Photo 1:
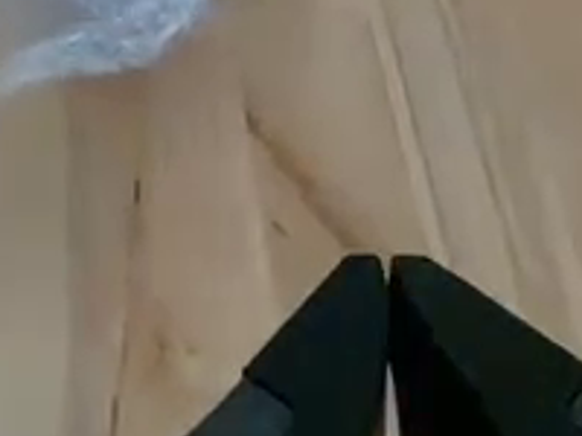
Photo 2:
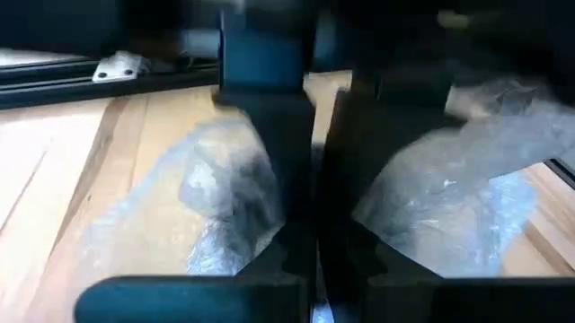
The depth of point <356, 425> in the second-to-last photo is 0.067 m.
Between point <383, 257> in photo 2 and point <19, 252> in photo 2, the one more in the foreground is point <383, 257> in photo 2.
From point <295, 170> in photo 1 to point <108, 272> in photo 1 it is 0.063 m.
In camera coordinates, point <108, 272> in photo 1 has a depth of 0.257 m.
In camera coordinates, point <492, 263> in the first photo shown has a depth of 0.278 m.
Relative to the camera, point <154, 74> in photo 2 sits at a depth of 0.318 m.
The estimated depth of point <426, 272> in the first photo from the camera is 0.102 m.
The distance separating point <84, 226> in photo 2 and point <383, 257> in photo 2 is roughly 0.227 m.
